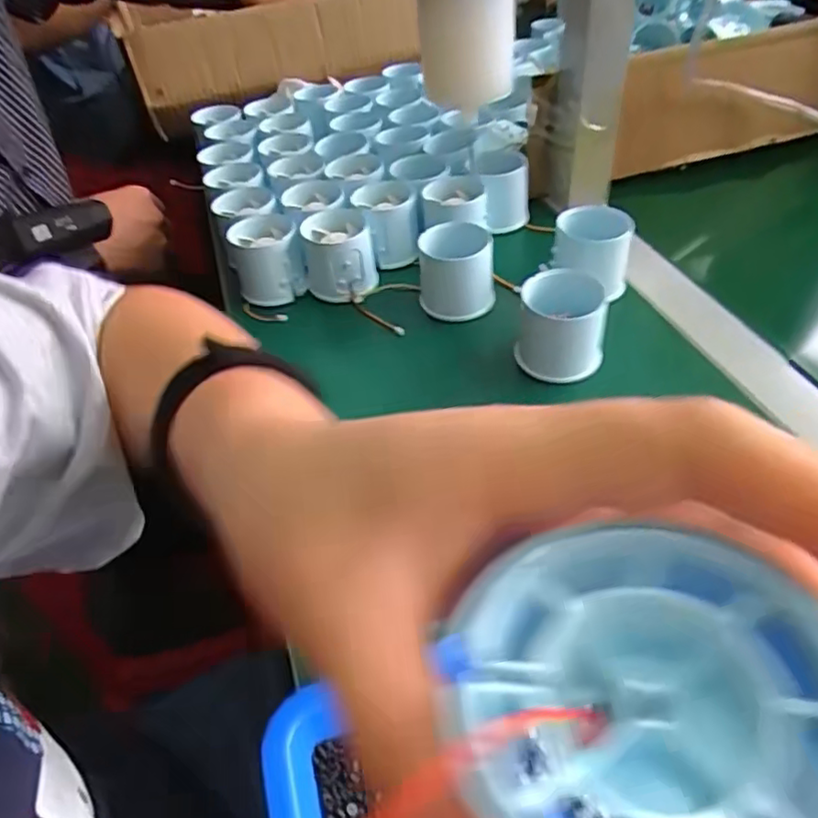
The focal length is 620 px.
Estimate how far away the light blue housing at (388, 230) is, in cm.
51.0
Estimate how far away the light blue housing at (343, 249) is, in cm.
48.8
